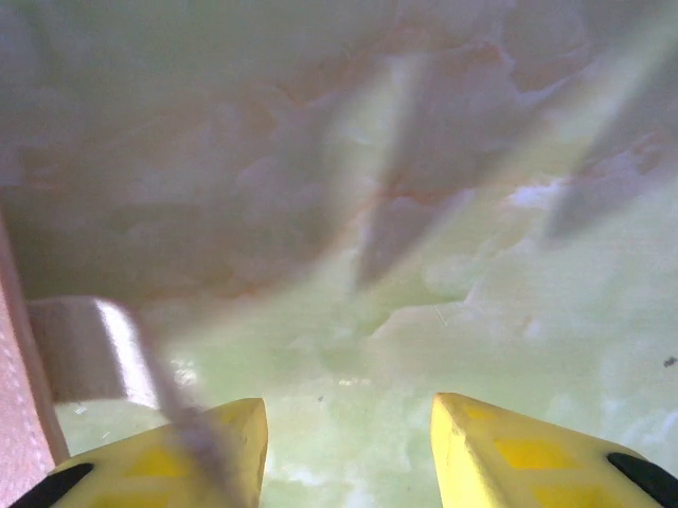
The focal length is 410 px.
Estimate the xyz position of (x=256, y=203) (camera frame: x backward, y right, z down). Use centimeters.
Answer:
(-9.7, -2.0, -1.2)

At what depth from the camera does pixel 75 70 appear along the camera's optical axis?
0.087 metres

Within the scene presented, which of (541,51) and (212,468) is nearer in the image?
(212,468)

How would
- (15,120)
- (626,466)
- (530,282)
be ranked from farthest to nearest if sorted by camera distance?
(530,282), (15,120), (626,466)

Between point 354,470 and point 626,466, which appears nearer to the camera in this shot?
point 626,466

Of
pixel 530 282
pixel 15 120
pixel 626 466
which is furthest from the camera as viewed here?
pixel 530 282

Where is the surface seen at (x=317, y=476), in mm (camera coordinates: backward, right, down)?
(-116, -7, 63)

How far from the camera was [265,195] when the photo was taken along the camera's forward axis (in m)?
0.097

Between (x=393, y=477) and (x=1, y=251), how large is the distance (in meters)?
0.116

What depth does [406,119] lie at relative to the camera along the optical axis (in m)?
0.096

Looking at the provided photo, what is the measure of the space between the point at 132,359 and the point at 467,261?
88 millimetres

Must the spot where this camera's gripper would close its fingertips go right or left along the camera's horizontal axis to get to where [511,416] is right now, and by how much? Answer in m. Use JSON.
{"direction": "right", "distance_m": 0.030}

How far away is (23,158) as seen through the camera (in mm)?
90

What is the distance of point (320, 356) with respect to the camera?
0.353ft

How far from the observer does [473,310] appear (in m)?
0.109

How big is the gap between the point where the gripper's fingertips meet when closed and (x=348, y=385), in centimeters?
1.8

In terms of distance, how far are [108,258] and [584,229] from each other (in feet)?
0.391

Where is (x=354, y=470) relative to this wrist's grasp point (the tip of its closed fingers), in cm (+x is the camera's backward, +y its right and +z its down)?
(-2.4, 0.2, 2.5)

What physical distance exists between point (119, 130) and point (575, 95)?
0.350 feet

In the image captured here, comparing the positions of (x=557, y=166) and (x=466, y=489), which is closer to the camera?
(x=466, y=489)

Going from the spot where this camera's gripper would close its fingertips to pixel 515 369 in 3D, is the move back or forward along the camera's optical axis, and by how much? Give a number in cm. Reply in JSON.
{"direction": "forward", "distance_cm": 2.2}

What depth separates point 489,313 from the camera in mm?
110

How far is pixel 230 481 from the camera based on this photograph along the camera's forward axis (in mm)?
66

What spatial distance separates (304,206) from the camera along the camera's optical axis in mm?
98

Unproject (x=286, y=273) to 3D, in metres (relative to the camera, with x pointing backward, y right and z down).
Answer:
(-0.102, -0.014, 0.005)

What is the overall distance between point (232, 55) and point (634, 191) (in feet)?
0.343
